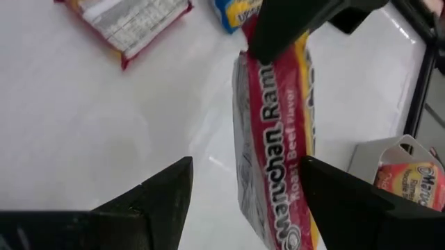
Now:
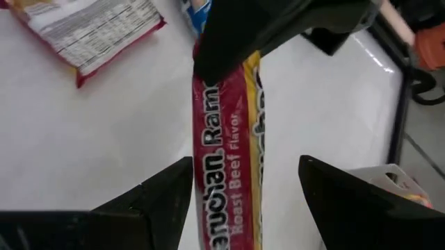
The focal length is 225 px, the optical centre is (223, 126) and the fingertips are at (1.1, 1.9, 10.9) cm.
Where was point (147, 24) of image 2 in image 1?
[177, 9]
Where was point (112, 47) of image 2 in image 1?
[149, 32]
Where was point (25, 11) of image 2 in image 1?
[79, 4]
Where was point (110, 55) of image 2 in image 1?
[148, 39]
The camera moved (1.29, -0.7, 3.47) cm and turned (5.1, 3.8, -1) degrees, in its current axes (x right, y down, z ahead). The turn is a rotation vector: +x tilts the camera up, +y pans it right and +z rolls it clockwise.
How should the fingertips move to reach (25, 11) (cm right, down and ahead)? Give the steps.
Same point in image 1: (79, 4)
Lens distortion: small
Corrected for the turn = (79, 4) rotated by (-5.1, -3.8, 1) degrees = (66, 21)
Shift in x = 66 - 25 = 41 px
Pixels from centre = 66 - 223 = -157 px
Depth = (focal length × move right - pixels from centre × move ahead) / shift = (225 × 1.29 - (-157) × 3.47) / 41 = (290.25 - (-544.79)) / 41 = 835.04 / 41 = 20.4 cm
Right of the camera ≈ -18.2 cm
Down from the camera ≈ -10.6 cm
From the fingertips = (right, down, depth) - fingertips = (-18.2, -10.6, 20.4) - (1.1, 1.9, 10.9) = (-19.3, -12.5, 9.5) cm
Between the fingers? no
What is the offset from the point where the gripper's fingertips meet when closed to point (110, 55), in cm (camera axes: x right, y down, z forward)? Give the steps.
Same point in image 1: (148, 39)
Lens distortion: small
Corrected for the turn = (148, 39) rotated by (-5.1, -3.8, 1) degrees = (135, 58)
Shift in x = 135 - 110 = 25 px
Pixels from centre = 135 - 223 = -88 px
Depth = (focal length × move right - pixels from centre × move ahead) / shift = (225 × 1.29 - (-88) × 3.47) / 25 = (290.25 - (-305.36)) / 25 = 595.61 / 25 = 23.8 cm
Right of the camera ≈ -12.1 cm
Down from the camera ≈ -7.6 cm
From the fingertips = (right, down, depth) - fingertips = (-12.1, -7.6, 23.8) - (1.1, 1.9, 10.9) = (-13.2, -9.5, 12.9) cm
Between the fingers? no
